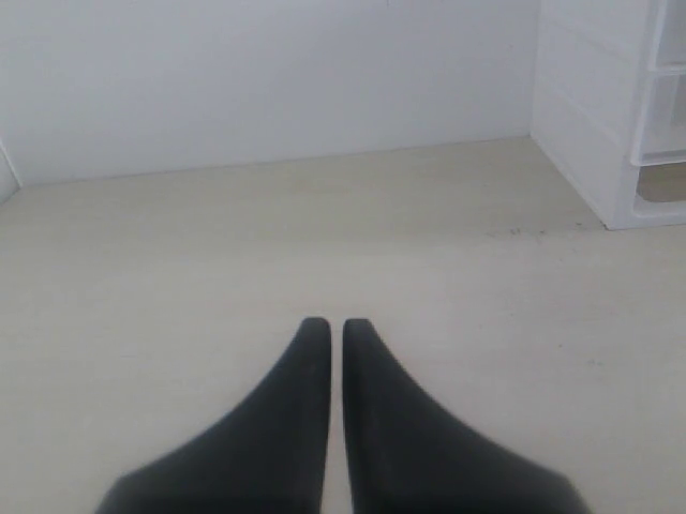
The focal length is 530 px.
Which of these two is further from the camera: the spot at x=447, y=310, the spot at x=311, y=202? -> the spot at x=311, y=202
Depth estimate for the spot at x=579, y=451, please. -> 27 centimetres
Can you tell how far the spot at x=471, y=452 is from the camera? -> 6 centimetres
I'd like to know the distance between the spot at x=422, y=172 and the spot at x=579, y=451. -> 34 centimetres
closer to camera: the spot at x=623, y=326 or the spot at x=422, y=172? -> the spot at x=623, y=326
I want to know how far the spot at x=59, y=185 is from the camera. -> 64 centimetres
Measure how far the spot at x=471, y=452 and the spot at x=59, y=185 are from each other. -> 68 centimetres
